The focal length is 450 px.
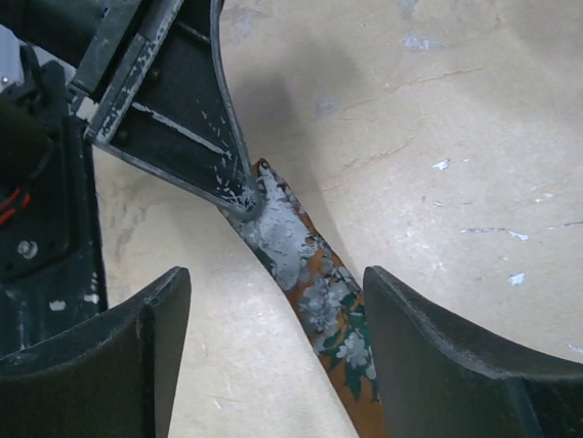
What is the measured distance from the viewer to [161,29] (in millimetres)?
181

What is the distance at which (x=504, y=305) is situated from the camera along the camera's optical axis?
0.208 m

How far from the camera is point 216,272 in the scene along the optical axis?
10.64 inches

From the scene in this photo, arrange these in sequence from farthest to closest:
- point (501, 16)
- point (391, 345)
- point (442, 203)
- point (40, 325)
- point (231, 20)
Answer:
point (231, 20) > point (40, 325) > point (501, 16) > point (442, 203) > point (391, 345)

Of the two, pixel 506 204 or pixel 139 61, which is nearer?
pixel 139 61

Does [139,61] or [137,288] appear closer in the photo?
[139,61]

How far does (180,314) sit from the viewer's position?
0.446 ft

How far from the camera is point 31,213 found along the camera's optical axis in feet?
1.084

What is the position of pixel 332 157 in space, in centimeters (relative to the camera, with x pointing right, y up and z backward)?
(2.5, 3.7, -27.0)

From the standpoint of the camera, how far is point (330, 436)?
8.40 inches

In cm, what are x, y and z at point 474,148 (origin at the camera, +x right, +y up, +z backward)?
(9.8, 3.8, -24.1)

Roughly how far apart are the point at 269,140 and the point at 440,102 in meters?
0.106

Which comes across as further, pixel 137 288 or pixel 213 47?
pixel 137 288

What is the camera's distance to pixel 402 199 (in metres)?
0.245

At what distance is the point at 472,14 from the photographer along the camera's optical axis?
27.2 cm

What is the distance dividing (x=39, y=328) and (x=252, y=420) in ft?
0.558

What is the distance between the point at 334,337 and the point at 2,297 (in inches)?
9.92

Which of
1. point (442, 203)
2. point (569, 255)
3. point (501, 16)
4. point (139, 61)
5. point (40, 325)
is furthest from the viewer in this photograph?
point (40, 325)

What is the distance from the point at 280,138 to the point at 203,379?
0.154m

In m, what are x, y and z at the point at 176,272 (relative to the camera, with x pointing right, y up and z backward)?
(-0.036, -0.017, -0.137)

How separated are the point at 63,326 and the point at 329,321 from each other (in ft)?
0.621

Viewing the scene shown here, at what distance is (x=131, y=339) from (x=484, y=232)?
186 millimetres

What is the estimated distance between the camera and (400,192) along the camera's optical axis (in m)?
0.247
